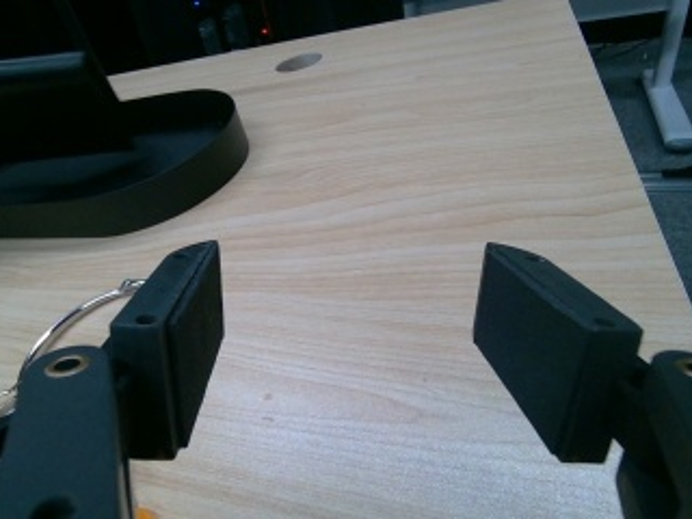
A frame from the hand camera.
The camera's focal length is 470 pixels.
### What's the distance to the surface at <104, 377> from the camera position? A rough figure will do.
6 centimetres

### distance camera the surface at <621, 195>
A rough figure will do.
22 centimetres

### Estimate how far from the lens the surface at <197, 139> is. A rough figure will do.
37 centimetres

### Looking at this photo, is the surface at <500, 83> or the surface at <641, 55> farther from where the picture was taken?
the surface at <641, 55>

